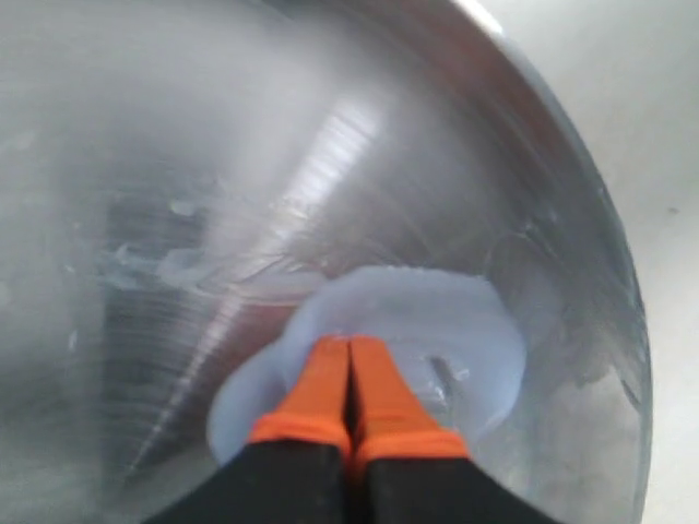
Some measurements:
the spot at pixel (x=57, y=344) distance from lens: 107 mm.
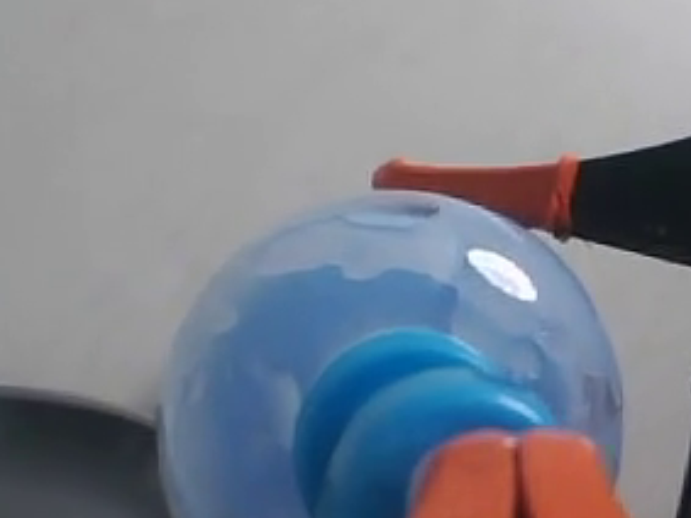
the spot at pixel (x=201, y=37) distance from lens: 420 mm.
